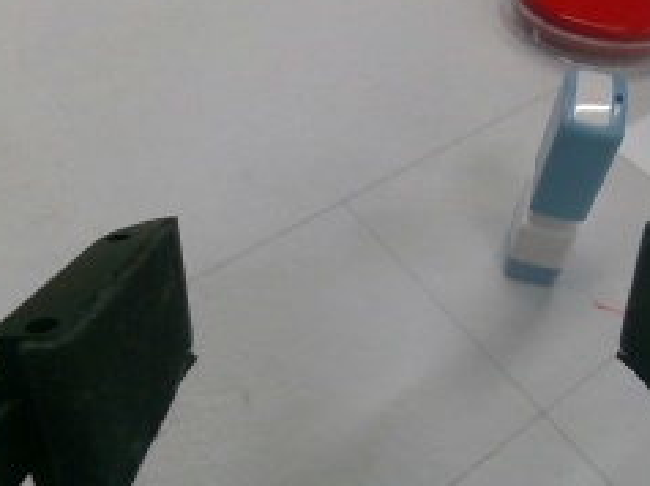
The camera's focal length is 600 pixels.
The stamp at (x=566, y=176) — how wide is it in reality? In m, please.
About 0.016 metres, judging by the image.
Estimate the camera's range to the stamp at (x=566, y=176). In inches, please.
About 5.5 inches from the camera.
